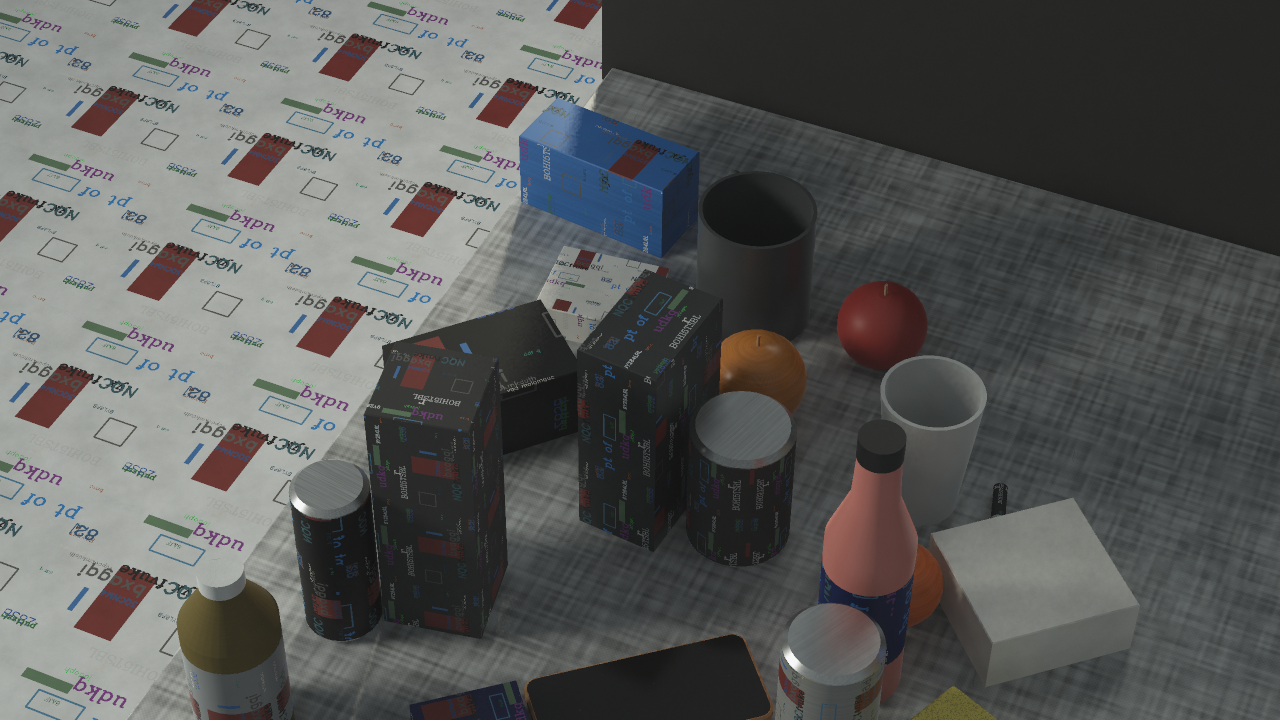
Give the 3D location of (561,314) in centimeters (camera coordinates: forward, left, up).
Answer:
(189.1, 6.0, 3.5)

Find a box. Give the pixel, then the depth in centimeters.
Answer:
[1032, 592], 167.0 centimeters

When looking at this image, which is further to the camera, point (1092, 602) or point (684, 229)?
point (684, 229)

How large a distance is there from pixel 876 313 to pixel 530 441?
0.905ft

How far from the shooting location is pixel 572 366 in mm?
1798

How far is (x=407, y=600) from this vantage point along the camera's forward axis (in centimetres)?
168.5

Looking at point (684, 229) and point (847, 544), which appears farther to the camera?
point (684, 229)

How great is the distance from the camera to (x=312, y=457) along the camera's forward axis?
3034mm

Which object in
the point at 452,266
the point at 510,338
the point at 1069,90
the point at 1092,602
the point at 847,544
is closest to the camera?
the point at 847,544

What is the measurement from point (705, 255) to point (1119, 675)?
44.5cm

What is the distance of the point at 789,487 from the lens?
1.71m

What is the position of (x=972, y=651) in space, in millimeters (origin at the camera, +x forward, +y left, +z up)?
(1678, -226, -198)

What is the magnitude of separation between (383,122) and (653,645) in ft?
6.30

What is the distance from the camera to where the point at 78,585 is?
2884mm

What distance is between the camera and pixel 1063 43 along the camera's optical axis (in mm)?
1942

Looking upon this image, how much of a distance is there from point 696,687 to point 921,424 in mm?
268

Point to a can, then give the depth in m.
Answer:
(336, 549), 1.623 m

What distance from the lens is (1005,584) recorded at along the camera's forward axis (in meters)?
1.67

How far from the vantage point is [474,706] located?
162.1 cm
